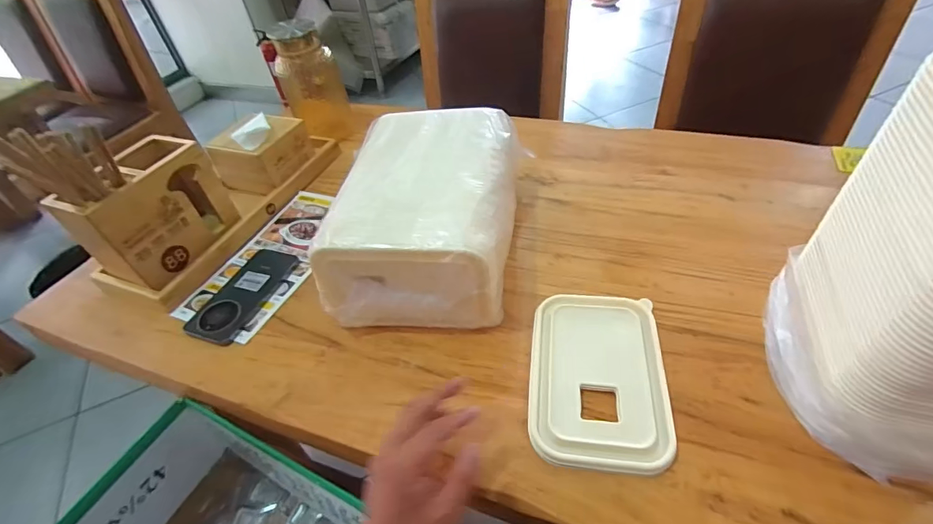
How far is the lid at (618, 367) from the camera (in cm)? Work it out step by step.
Opposite edges: (601, 296), (601, 470)
Actual size across the view ≈ 18.3 cm
Apparent size = 470 − 296 = 174 px
Focal length ≈ 440 px
Depth = focal length × actual size ÷ apparent size = 440 × 18.3 ÷ 174 = 46.3 cm
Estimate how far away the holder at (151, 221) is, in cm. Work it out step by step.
Opposite edges: (73, 239), (209, 158)
Actual size across the view ≈ 21.8 cm
Apparent size = √((209 − 73)² + (239 − 158)²) = 158 px
Depth = focal length × actual size ÷ apparent size = 440 × 21.8 ÷ 158 = 60.7 cm
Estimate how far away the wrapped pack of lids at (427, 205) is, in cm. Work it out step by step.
Opposite edges: (417, 110), (417, 326)
Actual size across the view ≈ 28.4 cm
Apparent size = 326 − 110 = 216 px
Depth = focal length × actual size ÷ apparent size = 440 × 28.4 ÷ 216 = 57.9 cm
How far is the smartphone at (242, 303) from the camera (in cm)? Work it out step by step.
Opposite edges: (285, 253), (203, 339)
Actual size across the view ≈ 16.1 cm
Apparent size = √((285 − 203)² + (339 − 253)²) = 119 px
Depth = focal length × actual size ÷ apparent size = 440 × 16.1 ÷ 119 = 59.5 cm
